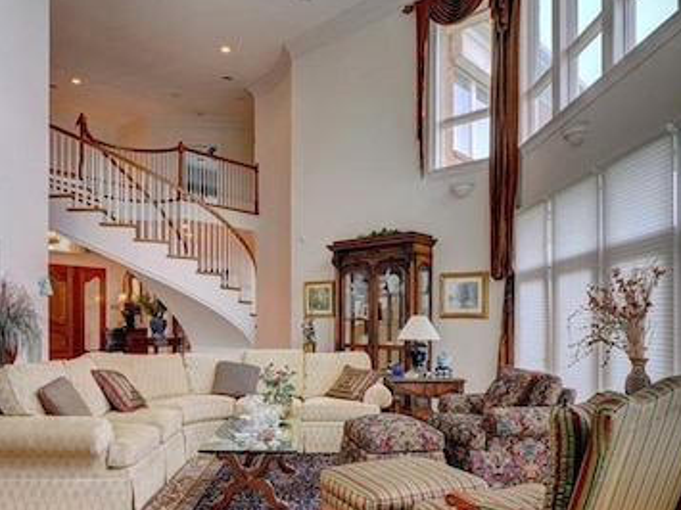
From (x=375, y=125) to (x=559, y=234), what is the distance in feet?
10.7

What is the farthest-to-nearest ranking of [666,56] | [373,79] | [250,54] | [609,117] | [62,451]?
[250,54] > [373,79] > [609,117] > [666,56] > [62,451]

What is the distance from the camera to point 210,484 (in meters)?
4.01

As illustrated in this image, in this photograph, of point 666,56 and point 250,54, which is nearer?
point 666,56

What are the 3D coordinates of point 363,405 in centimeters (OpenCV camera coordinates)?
(22, 146, 511)

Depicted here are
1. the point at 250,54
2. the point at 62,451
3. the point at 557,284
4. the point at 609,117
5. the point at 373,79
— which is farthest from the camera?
the point at 250,54

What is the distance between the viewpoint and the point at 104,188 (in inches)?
321

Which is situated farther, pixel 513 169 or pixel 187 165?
pixel 187 165

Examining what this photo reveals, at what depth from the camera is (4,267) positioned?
548 cm

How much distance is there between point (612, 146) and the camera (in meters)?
4.51

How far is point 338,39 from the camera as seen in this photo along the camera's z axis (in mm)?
8242

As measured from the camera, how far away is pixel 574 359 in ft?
16.1

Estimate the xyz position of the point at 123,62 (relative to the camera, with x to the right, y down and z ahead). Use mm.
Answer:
(-3674, -3202, 9601)

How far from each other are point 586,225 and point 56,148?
23.1 feet

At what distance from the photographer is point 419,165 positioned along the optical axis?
7.29m

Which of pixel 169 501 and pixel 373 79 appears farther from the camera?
pixel 373 79

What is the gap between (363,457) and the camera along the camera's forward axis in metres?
3.73

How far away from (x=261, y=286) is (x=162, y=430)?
512 centimetres

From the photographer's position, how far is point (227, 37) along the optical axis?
8.77 metres

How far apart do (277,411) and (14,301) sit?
2.32 m

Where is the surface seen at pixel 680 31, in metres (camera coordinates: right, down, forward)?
(2.21, -1.43, 3.76)

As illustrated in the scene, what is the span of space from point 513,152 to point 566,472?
198 inches

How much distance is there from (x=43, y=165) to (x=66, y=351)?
6.66 metres
